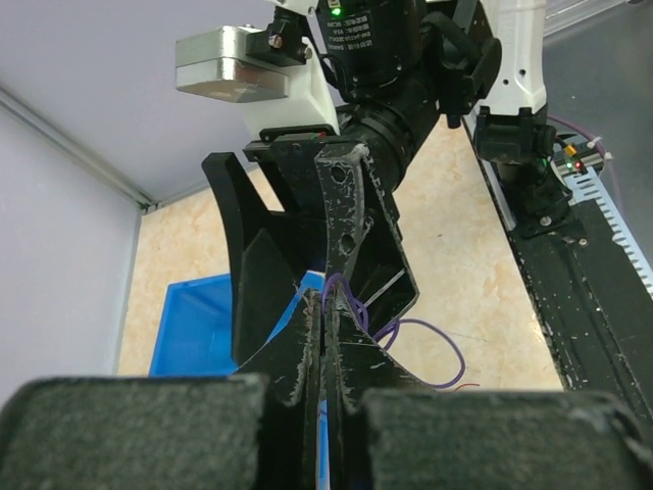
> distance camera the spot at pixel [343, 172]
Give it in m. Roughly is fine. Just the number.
0.19
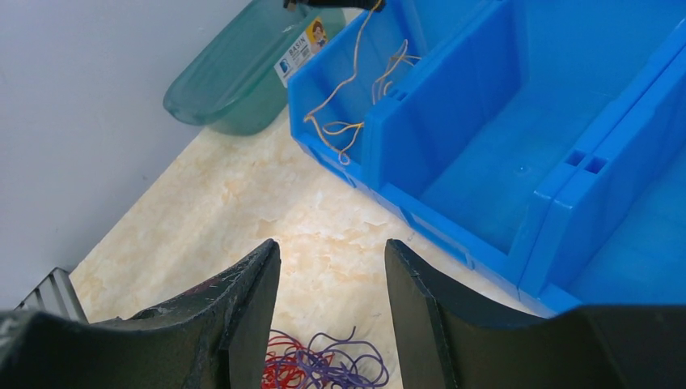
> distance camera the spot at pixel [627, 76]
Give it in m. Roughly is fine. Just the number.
0.29
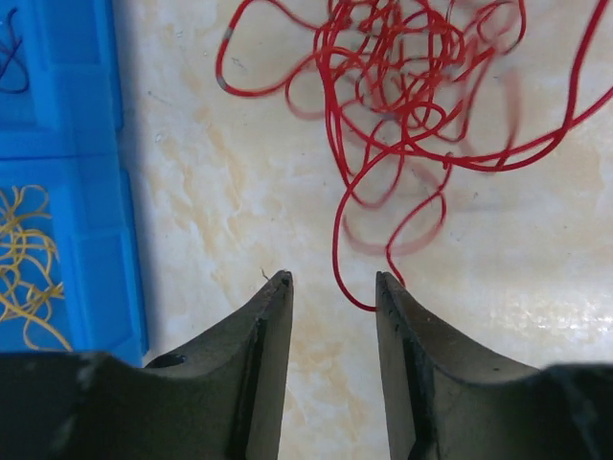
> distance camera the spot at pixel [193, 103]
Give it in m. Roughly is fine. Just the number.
0.23
